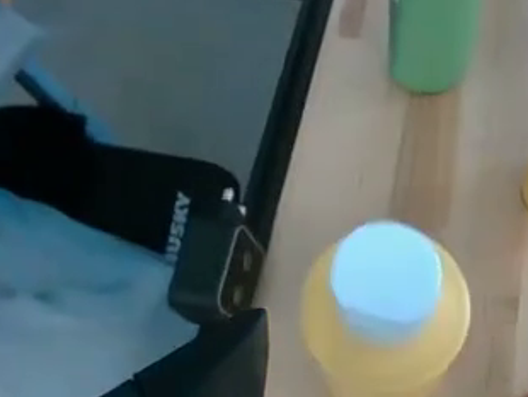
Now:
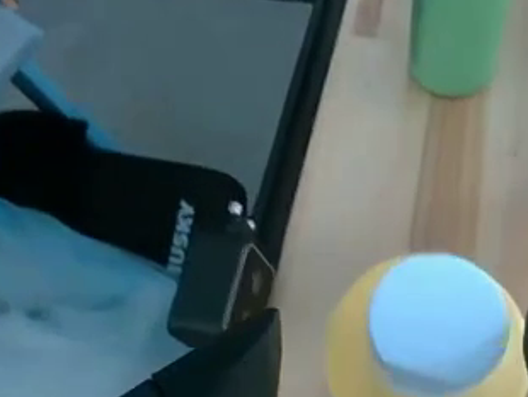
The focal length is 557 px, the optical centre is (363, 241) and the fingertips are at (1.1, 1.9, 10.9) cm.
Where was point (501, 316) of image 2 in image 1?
[438, 273]
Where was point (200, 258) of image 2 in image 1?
[194, 240]
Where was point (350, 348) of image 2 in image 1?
[322, 304]
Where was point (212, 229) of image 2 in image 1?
[205, 215]
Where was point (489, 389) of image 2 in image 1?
[433, 336]
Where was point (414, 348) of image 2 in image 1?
[369, 299]
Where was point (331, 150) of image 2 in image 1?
[315, 142]
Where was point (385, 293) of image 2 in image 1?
[345, 256]
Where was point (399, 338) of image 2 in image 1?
[357, 291]
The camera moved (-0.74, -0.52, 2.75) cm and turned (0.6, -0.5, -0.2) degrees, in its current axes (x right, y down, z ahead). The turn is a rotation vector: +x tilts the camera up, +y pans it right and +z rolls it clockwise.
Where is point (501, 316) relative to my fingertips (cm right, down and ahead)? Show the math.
In image 1: (438, 273)
Lens distortion: small
With the camera's turn undone = (438, 273) rotated by (-0.6, 0.5, 0.2) degrees = (443, 279)
Parallax in x = 443 - 501 = -58 px
Pixels from centre = 443 - 363 = 80 px
Depth = (focal length × move right - pixels from centre × move ahead) / parallax = (557 × (-0.74) - 80 × 2.75) / (-58) = (-412.18 - 220) / (-58) = -632.18 / (-58) = 10.9 cm
Right of the camera = (x - centre x) × depth / focal length = (501 - 363) × 10.9 / 557 = 2.7 cm
Down from the camera = (y - centre y) × depth / focal length = (316 - 241) × 10.9 / 557 = 1.5 cm
Offset = (right, down, depth) - fingertips = (2.7, 1.5, 10.9) - (1.1, 1.9, 10.9) = (1.6, -0.4, 0.0) cm
Between the fingers? yes
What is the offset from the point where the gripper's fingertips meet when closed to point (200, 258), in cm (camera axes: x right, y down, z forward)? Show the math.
In image 1: (194, 240)
Lens distortion: small
With the camera's turn undone = (194, 240) rotated by (-0.6, 0.5, 0.2) degrees = (199, 245)
Parallax in y = 245 - 258 = -13 px
Pixels from centre = 245 - 241 = 4 px
Depth = (focal length × move down - pixels from centre × move ahead) / parallax = (557 × (-0.52) - 4 × 2.75) / (-13) = (-289.64 - 11) / (-13) = -300.64 / (-13) = 23.1 cm
Right of the camera = (x - centre x) × depth / focal length = (200 - 363) × 23.1 / 557 = -6.8 cm
Down from the camera = (y - centre y) × depth / focal length = (258 - 241) × 23.1 / 557 = 0.7 cm
Offset = (right, down, depth) - fingertips = (-6.8, 0.7, 23.1) - (1.1, 1.9, 10.9) = (-7.9, -1.2, 12.2) cm
Between the fingers? no
